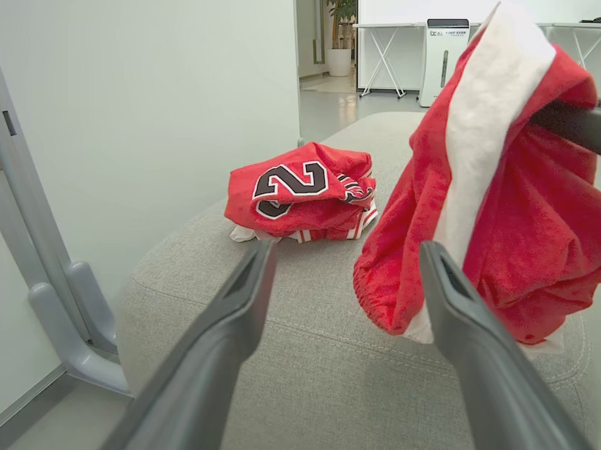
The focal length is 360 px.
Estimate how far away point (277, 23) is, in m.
1.058
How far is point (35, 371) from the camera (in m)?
0.551
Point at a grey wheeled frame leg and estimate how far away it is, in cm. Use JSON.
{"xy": [88, 366], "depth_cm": 57.9}
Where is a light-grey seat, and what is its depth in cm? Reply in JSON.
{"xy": [348, 429], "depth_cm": 32.4}
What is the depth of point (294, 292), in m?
0.360
